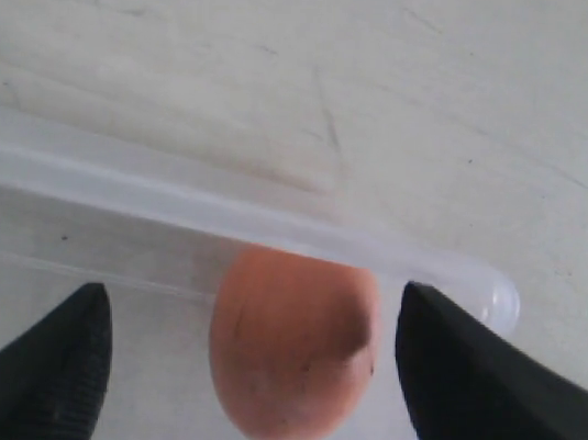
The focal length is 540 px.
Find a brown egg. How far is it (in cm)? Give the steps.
Pixel: (292, 340)
Edges: (210, 335), (373, 368)
Apparent size = √((373 − 210)² + (368 − 335)²) = 166 px
True size ≈ 4.0 cm
Distance = focal length × true size / apparent size = 540 × 4.0 / 166 = 13.0 cm
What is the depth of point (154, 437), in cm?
17.0
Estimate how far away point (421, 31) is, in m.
0.158
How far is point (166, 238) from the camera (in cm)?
15.8
